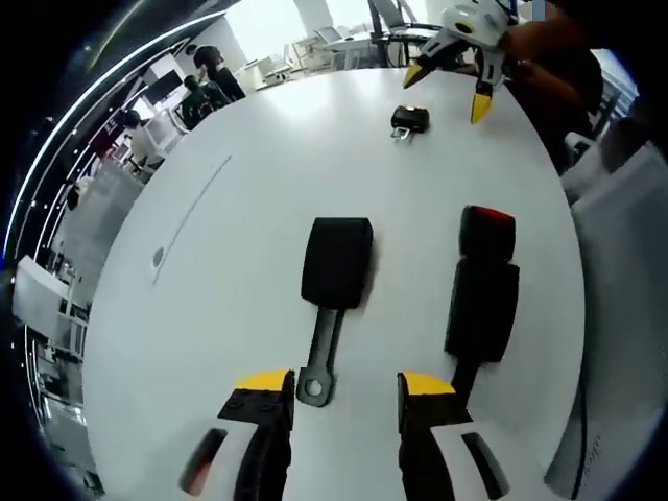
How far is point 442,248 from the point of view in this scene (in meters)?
0.185

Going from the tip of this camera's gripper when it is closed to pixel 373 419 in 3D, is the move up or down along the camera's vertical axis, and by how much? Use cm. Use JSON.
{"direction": "down", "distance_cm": 6.1}

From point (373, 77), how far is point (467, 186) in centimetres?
43.9

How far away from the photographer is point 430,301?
0.556ft

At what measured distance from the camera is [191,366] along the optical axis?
19.7cm

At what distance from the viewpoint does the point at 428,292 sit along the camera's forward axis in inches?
6.80

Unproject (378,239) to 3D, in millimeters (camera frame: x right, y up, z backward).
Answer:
(32, 24, -204)

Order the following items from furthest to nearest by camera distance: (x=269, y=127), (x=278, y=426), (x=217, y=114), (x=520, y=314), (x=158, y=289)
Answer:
(x=217, y=114) > (x=269, y=127) > (x=158, y=289) > (x=520, y=314) > (x=278, y=426)

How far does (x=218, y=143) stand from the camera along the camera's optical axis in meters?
0.437

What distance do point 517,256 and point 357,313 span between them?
0.526ft

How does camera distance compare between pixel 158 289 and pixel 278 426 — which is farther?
pixel 158 289

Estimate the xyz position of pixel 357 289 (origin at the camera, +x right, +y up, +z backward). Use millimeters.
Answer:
(11, -19, -177)

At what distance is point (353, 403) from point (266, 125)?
50.7cm

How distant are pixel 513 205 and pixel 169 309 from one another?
0.459 metres

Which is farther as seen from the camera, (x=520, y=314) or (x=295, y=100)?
(x=295, y=100)

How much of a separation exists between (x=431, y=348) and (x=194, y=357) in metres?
0.252

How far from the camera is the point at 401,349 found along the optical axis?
0.160 metres

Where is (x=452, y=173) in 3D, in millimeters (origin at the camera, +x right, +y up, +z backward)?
(124, 105, -217)

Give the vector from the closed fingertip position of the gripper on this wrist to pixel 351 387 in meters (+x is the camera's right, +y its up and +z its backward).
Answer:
(0.002, -0.038, -0.041)

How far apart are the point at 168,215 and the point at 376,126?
1.457ft

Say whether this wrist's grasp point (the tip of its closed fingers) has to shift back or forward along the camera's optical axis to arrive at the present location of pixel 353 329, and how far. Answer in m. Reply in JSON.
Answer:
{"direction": "forward", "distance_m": 0.061}

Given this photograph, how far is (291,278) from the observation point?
8.29 inches

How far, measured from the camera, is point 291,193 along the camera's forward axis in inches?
10.29

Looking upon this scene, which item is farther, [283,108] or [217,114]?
[217,114]

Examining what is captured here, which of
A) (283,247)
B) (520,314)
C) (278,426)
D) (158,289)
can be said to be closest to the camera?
(278,426)

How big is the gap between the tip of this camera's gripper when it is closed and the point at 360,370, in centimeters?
5.2

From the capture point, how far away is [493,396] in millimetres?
123
